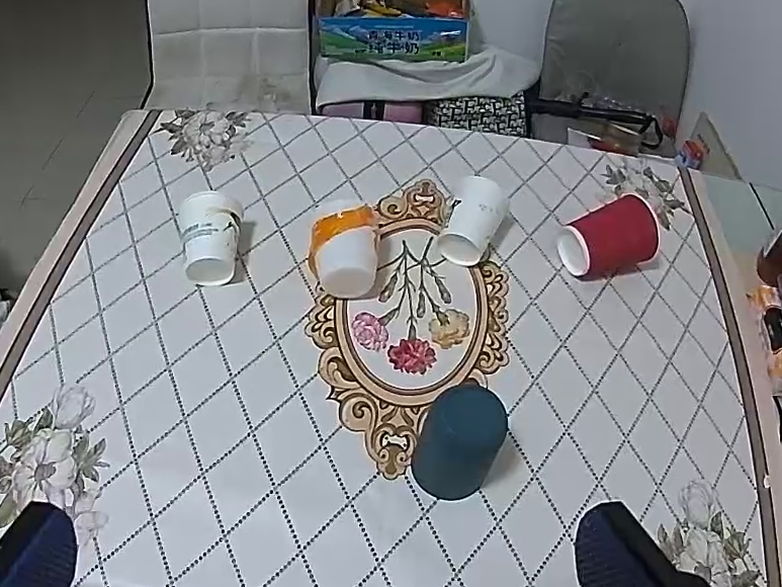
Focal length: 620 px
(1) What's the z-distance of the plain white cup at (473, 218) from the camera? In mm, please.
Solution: about 687 millimeters
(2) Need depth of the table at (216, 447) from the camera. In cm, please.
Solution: about 57.6 centimeters
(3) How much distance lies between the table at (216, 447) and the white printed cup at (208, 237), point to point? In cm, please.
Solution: about 23.1 centimeters
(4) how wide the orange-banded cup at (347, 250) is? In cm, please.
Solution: about 7.4 centimeters
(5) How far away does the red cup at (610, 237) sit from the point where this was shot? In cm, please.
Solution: about 66.7 centimeters
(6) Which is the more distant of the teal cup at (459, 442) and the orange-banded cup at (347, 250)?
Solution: the orange-banded cup
